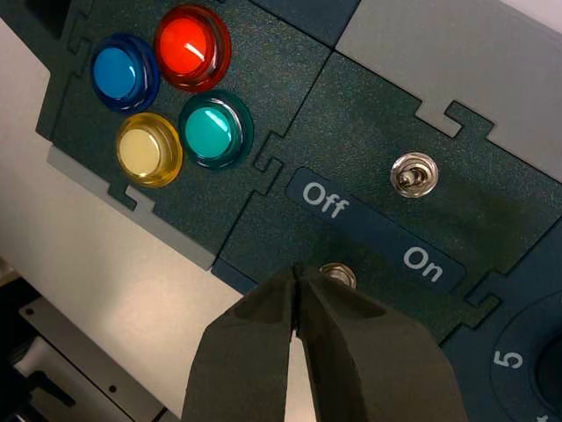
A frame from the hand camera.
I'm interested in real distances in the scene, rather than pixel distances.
Work out how far the spot at (479, 83) is from the spot at (261, 308).
Answer: 11.1 cm.
Checking: how far is the spot at (550, 45) from my camera right now?
Answer: 12.8 cm.
What's the depth to the spot at (88, 328)?
Answer: 33.3 cm.
What distance separates the spot at (88, 328) from the spot at (386, 151)?
Answer: 31.2 cm.
Order the spot at (399, 149) and the spot at (261, 308) by distance to the camera: which is closest?
Answer: The spot at (261, 308).
Please determine how far apart the spot at (550, 45) and the spot at (399, 149) are.
Answer: 5.9 cm.
How much greater is the camera distance to the spot at (321, 215) than to the spot at (479, 83)?
Answer: 2.7 cm.
So how far away from us is the spot at (386, 151) in this picture?
Answer: 14.9 cm.
